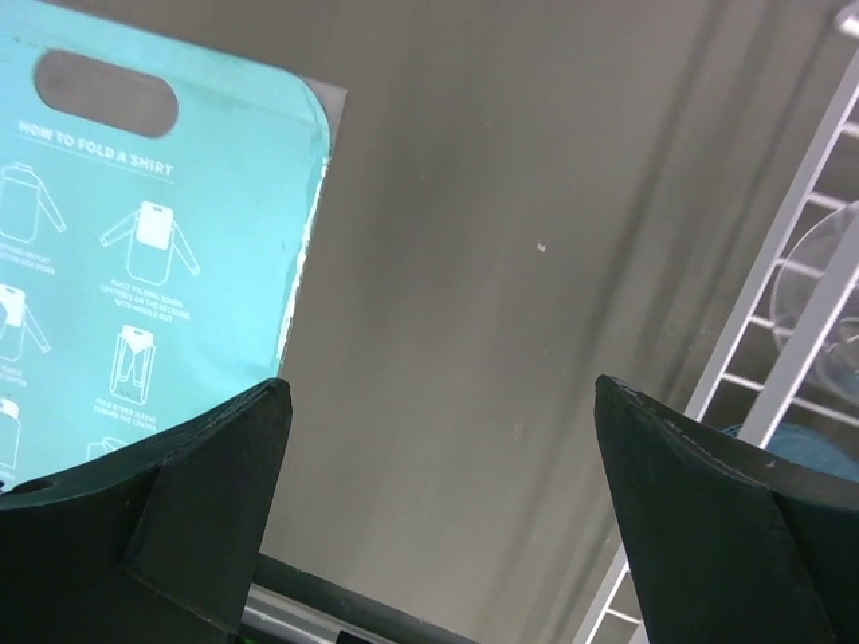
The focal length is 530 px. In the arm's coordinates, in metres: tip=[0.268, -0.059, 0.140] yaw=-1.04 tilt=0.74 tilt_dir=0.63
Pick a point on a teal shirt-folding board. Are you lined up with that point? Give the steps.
Teal shirt-folding board: pixel (153, 251)
Where the gripper would land, going straight down: (464, 326)
Error right in the image ≈ -0.173 m
Error up in the image ≈ 0.040 m
Image right, in the arm's axes = (cos(yaw), sin(yaw)) = (cos(-1.04), sin(-1.04)) = (0.506, -0.862)
Image up, in the arm's axes = (-sin(yaw), cos(yaw)) = (0.862, 0.506)
Move = error right × image right + error up × image up = -0.173 × (0.506, -0.862) + 0.040 × (0.862, 0.506) = (-0.053, 0.169) m
Goal = tip + move = (0.268, -0.059) + (-0.053, 0.169) = (0.215, 0.110) m
Length of the move = √((-0.053)² + 0.169²) = 0.177 m
Lined up (within 0.02 m)? 0.177 ≥ 0.02, so no
